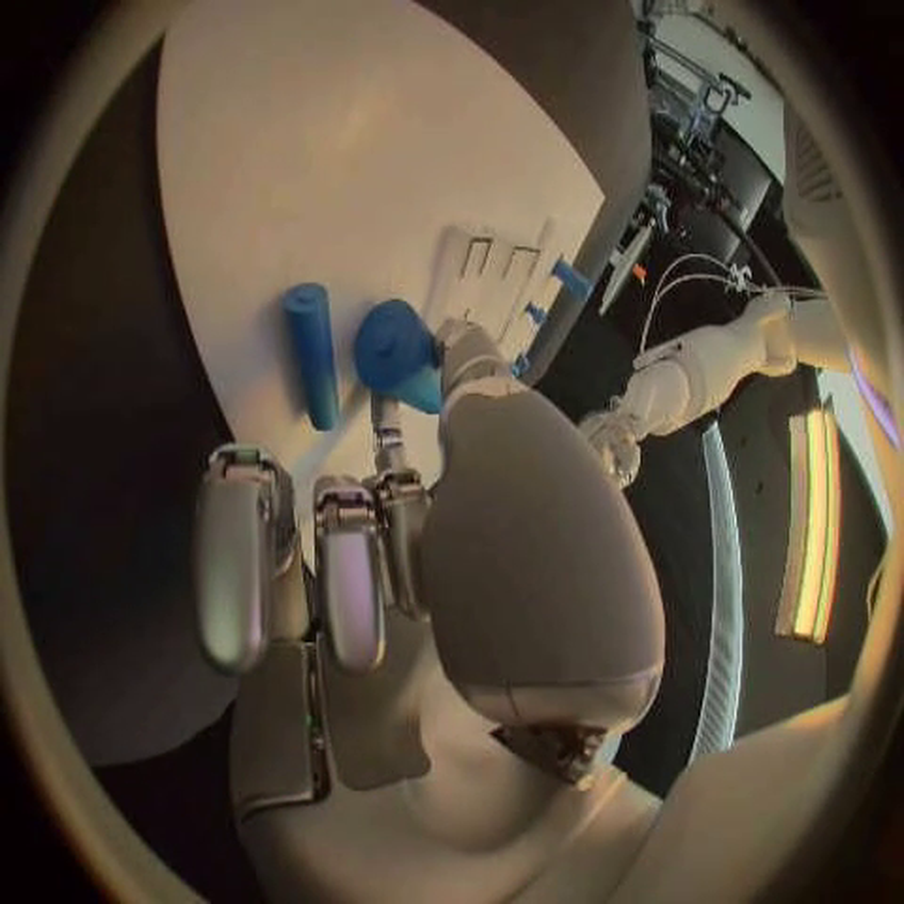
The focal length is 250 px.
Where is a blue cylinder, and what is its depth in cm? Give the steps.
Pixel: (309, 356)
Edges: (304, 285), (317, 429)
Size in pixels = sqrt((317 - 304)**2 + (429 - 285)**2) = 145 px
Real size ~ 5.0 cm
Depth = focal length * real size / size in pixels = 250 * 5.0 / 145 = 8.6 cm
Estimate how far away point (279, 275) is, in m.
0.06
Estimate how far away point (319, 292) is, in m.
0.07
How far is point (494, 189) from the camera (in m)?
0.11
